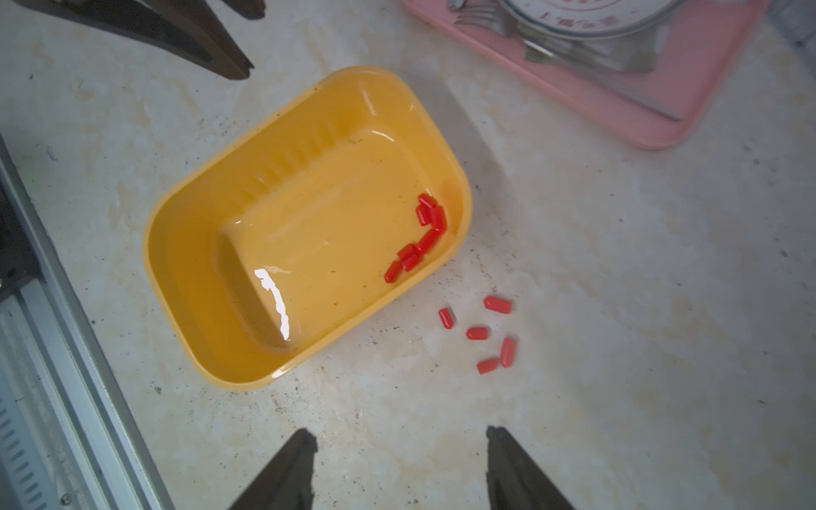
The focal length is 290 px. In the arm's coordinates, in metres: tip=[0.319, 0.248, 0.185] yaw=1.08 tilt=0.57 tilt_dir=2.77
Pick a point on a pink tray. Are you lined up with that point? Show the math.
Pink tray: at (712, 29)
Where the gripper would land: (418, 344)
Gap right in the image ≈ 0.267 m
Gap up in the image ≈ 0.272 m
Image right, in the arm's axes = (cos(yaw), sin(yaw)) = (cos(1.08), sin(1.08)) = (0.471, 0.882)
Image up, in the arm's axes = (-sin(yaw), cos(yaw)) = (-0.882, 0.471)
Move = gap right · image right + gap up · image up = 0.267 · (0.471, 0.882) + 0.272 · (-0.882, 0.471) = (-0.114, 0.364) m
Goal = tip + move = (0.319, 0.248) + (-0.114, 0.364) = (0.205, 0.612) m
Distance to move = √((-0.114)² + 0.364²) = 0.381 m
Lined up (within 0.02 m)? 0.381 ≥ 0.02, so no
